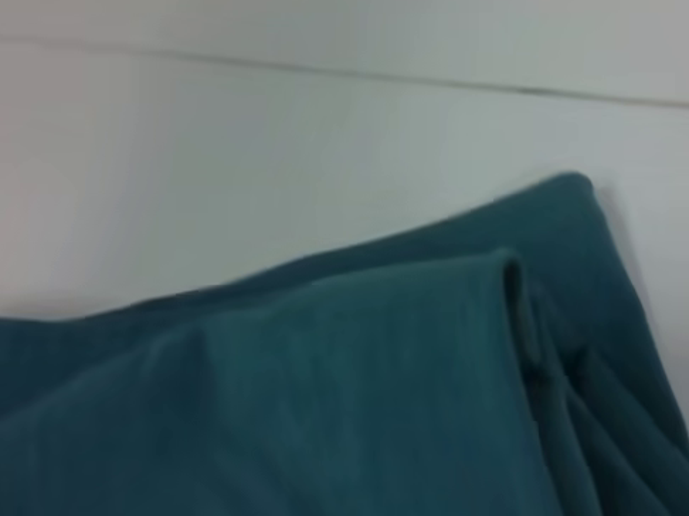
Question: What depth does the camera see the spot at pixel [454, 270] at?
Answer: 286 mm

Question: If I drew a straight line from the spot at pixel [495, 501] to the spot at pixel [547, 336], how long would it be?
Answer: 58 mm

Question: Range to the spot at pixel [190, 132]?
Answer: 370 mm

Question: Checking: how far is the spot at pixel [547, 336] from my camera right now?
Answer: 280 mm

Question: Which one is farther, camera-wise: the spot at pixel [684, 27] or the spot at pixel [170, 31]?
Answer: the spot at pixel [170, 31]

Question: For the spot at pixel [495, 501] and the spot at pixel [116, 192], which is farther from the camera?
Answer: the spot at pixel [116, 192]

